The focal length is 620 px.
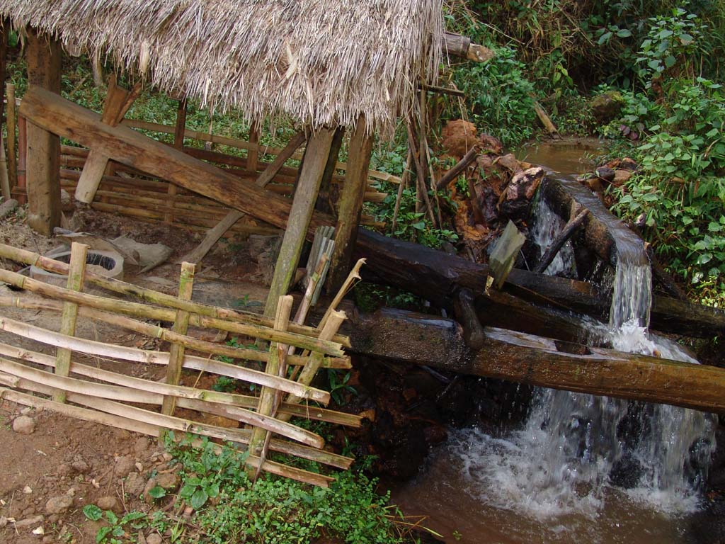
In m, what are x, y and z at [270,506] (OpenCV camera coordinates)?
(-0.54, 1.39, 3.66)

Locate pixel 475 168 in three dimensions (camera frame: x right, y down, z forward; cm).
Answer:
(141, -128, 768)

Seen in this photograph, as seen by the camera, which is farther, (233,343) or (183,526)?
(233,343)

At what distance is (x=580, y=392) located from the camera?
4.56 metres

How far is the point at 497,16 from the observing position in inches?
442

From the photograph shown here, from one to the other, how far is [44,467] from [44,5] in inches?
121

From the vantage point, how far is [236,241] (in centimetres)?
653

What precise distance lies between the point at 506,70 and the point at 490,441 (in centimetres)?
692

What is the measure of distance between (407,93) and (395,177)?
2810 millimetres

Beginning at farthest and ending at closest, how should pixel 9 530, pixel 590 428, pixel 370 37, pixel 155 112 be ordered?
1. pixel 155 112
2. pixel 590 428
3. pixel 370 37
4. pixel 9 530

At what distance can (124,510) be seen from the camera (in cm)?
349

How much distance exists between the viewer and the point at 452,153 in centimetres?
816

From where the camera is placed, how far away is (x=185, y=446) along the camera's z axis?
3871 mm

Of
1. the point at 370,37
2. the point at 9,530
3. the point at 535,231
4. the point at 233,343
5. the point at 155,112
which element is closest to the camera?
the point at 9,530

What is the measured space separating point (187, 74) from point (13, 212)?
3031 millimetres

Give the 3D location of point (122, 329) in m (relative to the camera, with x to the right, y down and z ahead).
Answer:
(-1.86, 0.45, 4.79)

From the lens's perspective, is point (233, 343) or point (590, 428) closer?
point (233, 343)

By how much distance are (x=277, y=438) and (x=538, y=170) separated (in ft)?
15.1

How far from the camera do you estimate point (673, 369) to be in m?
4.47

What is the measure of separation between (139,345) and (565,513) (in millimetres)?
3663

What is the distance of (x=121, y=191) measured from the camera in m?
6.62

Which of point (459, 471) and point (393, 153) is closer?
point (459, 471)

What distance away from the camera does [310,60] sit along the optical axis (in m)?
3.93
